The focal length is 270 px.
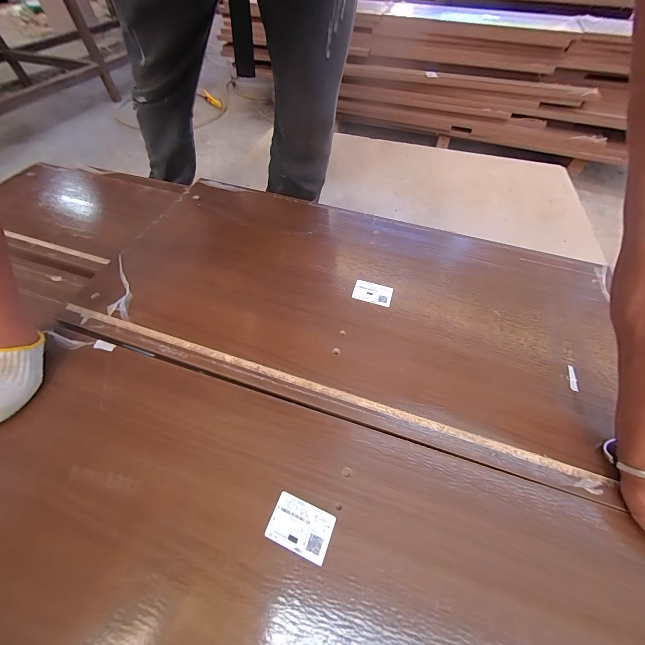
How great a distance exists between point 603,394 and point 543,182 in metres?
0.917

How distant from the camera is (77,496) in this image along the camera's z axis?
27.9cm

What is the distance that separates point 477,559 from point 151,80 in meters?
0.940

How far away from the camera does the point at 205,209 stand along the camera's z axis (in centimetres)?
54.8

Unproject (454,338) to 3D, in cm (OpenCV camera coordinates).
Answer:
(19.3, 2.3, 39.8)

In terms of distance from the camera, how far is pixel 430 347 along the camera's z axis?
0.391 meters

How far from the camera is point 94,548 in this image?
0.260 meters

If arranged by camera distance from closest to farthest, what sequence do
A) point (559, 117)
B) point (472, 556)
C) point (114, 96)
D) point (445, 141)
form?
point (472, 556)
point (559, 117)
point (445, 141)
point (114, 96)

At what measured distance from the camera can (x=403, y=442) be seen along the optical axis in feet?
1.035

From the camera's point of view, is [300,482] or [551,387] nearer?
[300,482]

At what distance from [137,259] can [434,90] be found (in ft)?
4.186

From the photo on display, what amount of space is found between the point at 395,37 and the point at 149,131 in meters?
0.996

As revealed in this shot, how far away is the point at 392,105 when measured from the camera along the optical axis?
112.9 centimetres

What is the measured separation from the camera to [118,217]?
0.903 metres

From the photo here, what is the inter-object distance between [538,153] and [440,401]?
1.317 meters

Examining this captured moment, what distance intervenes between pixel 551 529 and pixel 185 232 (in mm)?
671

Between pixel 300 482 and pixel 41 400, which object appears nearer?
pixel 300 482

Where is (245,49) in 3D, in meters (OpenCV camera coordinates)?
(-0.123, -0.438, 0.437)

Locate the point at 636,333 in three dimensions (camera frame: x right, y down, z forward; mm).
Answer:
(271, 9, 236)

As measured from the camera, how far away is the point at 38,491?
0.278m

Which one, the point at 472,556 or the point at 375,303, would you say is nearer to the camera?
the point at 472,556

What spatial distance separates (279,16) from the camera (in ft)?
1.370

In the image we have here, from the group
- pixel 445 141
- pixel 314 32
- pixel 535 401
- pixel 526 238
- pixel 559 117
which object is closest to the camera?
pixel 535 401
